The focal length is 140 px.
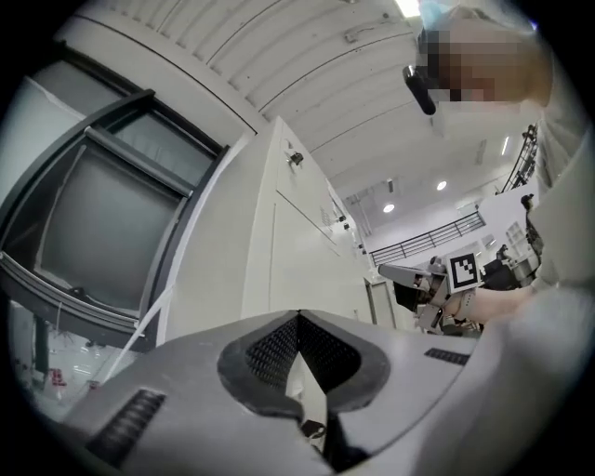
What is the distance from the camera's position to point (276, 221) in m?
0.19

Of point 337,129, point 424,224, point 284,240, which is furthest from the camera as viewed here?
point 424,224

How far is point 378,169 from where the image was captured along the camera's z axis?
1.52 meters

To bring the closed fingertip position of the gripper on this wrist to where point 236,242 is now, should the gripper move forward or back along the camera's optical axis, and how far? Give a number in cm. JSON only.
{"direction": "forward", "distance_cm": 4.9}

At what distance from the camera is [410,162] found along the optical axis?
4.640 feet

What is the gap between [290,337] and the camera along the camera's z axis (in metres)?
0.09

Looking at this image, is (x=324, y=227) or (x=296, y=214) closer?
(x=296, y=214)

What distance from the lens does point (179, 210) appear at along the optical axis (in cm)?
66.0

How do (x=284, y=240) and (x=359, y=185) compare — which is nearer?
(x=284, y=240)

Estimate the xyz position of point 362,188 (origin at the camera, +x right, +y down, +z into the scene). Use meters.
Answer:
(0.846, -0.671, 1.712)

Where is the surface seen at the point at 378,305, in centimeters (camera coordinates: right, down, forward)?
(47.1, 39.2, 71.2)

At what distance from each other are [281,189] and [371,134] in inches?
70.95

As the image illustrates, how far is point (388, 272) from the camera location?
240 millimetres

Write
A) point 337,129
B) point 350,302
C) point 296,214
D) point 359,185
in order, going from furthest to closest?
point 359,185 > point 337,129 > point 350,302 > point 296,214

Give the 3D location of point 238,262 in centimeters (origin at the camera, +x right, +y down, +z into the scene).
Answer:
(-6.2, 2.5, 13.8)

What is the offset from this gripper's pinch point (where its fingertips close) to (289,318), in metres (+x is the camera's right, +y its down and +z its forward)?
(-0.014, 0.004, -0.016)

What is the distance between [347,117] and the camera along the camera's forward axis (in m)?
1.18

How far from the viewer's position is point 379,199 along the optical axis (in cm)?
530.3

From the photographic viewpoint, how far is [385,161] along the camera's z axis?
1549mm

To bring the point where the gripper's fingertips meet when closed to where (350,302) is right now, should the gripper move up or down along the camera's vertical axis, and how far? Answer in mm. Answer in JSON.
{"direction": "down", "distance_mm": 120}

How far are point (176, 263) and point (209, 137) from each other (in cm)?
121.3

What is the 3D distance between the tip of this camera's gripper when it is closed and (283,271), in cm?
6.5

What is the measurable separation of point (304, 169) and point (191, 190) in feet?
2.56

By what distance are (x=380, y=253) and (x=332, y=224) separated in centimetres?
712.3

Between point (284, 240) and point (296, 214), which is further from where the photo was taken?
point (296, 214)

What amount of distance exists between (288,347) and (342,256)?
14.20 inches

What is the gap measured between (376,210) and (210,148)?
6.53m
